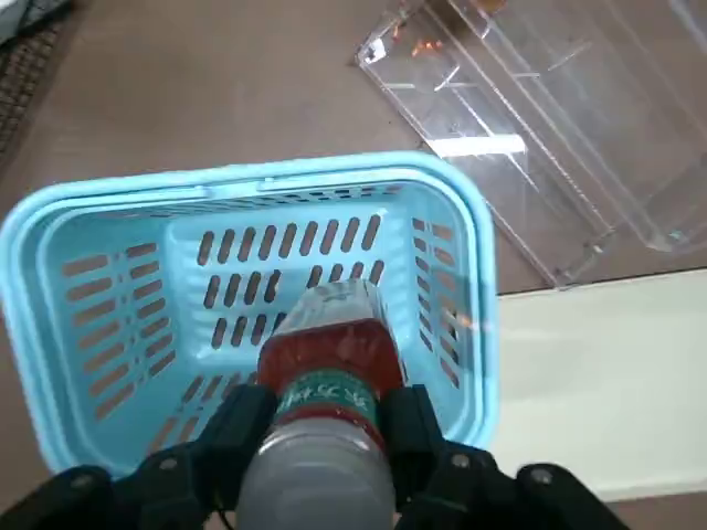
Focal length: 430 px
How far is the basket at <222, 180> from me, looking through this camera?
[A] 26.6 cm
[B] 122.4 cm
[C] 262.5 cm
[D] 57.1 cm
A
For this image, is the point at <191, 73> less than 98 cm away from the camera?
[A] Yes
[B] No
A
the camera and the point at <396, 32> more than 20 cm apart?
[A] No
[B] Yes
B
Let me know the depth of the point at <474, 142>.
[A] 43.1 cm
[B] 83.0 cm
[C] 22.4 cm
A
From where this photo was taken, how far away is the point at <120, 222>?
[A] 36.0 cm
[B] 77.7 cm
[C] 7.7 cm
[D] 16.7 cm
A
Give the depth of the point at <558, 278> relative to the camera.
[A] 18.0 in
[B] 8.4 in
A
